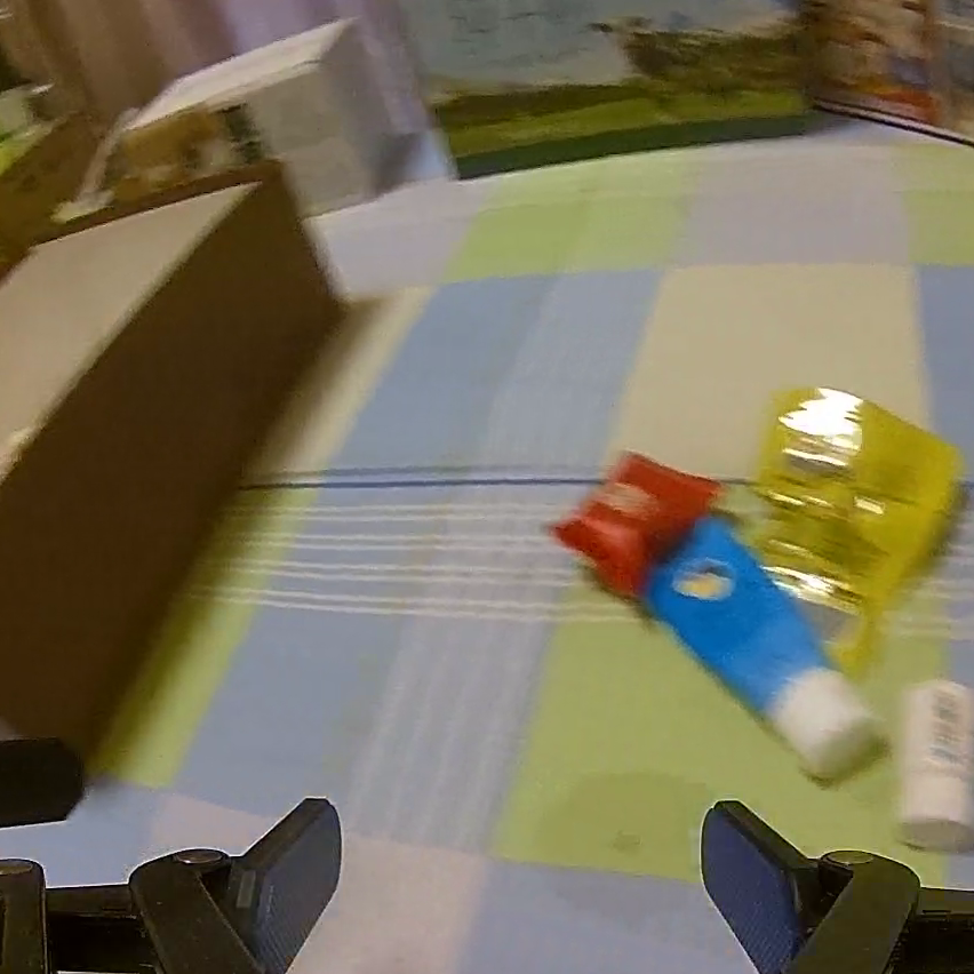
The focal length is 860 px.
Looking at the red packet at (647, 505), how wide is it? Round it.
4 cm
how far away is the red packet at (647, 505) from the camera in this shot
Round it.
32 cm
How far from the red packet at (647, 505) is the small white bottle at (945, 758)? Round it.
15 cm
